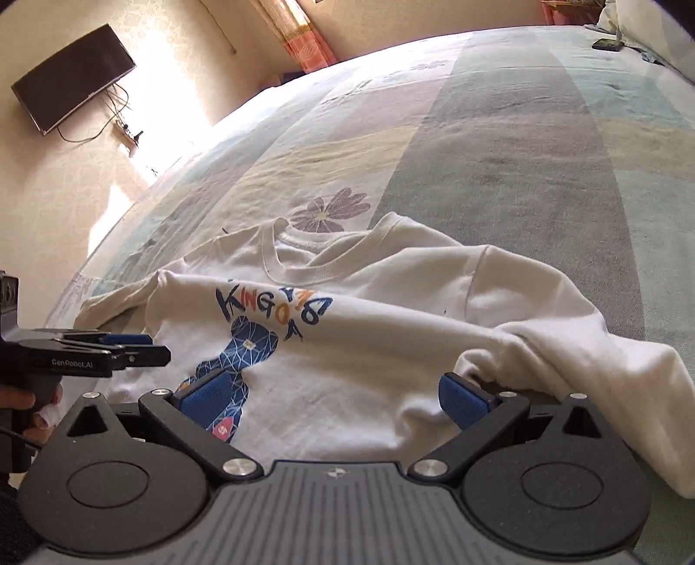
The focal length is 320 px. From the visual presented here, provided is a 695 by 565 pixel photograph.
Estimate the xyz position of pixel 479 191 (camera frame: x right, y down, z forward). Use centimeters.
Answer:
(12.9, -9.7, 26.2)

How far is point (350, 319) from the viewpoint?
0.694 ft

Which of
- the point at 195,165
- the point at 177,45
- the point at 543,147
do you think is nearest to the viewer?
the point at 543,147

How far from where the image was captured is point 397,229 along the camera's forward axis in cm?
25.3

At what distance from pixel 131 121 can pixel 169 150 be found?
13.27 inches

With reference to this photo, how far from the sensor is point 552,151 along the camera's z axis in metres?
0.249

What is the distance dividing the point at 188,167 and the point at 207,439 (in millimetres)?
1078

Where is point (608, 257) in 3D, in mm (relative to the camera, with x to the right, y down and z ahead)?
(190, -29, 166)

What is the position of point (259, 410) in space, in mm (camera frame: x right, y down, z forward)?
(-56, 80, 220)

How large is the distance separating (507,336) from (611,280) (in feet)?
0.334

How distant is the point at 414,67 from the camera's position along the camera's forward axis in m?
0.641

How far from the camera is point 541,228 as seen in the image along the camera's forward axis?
20.8 centimetres

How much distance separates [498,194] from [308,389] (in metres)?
0.225

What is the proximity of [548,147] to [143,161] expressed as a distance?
203.4cm

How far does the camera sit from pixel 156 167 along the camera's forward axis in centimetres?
165.5

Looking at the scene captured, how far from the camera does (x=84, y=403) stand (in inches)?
2.57

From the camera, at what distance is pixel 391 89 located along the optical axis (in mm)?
557

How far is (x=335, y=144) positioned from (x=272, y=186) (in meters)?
0.121

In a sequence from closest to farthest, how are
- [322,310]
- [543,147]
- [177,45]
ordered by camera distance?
[322,310] → [543,147] → [177,45]

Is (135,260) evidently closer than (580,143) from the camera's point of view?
No

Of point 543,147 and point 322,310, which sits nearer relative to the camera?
point 322,310

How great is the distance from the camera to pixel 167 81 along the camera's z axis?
1.565 metres

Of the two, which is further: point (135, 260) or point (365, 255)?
point (135, 260)
